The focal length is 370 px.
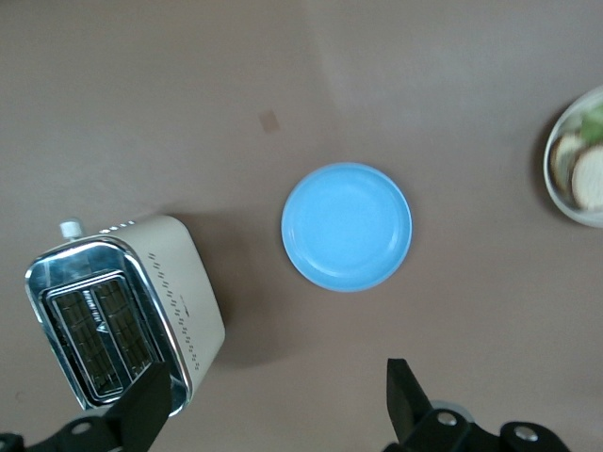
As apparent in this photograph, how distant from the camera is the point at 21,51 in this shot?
0.554 m

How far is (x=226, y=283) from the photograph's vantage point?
61.1 cm

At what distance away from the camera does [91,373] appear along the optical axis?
449 millimetres

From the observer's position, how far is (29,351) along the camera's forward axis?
655 millimetres

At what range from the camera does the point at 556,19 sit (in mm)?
510

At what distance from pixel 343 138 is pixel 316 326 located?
311 millimetres

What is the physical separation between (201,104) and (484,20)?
430 mm

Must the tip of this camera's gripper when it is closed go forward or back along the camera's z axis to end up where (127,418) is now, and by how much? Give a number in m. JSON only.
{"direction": "back", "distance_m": 0.050}

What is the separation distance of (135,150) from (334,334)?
442 mm

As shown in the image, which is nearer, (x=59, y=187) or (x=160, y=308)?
(x=160, y=308)

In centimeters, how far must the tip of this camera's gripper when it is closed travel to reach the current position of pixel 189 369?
34.5

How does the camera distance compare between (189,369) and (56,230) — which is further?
(56,230)

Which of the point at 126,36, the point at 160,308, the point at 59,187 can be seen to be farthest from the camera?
the point at 59,187

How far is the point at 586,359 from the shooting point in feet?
1.981

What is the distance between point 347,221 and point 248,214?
0.518 feet

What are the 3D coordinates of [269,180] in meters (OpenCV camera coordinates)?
(-0.054, -0.078, 0.574)

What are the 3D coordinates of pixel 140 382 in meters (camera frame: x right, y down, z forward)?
(-0.059, 0.055, 0.130)

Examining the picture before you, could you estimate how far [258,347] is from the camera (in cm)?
63.1

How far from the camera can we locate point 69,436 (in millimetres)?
99

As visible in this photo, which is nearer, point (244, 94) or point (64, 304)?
point (64, 304)

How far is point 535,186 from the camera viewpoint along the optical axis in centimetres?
55.5

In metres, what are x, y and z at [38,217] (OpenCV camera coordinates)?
(-0.445, -0.021, 0.605)

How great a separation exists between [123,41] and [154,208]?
254 mm

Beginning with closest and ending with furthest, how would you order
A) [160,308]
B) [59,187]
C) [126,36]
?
[160,308] → [126,36] → [59,187]

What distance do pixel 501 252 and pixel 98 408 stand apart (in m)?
0.614

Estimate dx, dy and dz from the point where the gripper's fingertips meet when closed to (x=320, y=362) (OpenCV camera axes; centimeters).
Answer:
(3.9, 16.7, 46.6)

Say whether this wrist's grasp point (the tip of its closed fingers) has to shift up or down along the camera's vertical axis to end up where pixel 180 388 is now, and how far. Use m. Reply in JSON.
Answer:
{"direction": "down", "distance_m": 0.135}
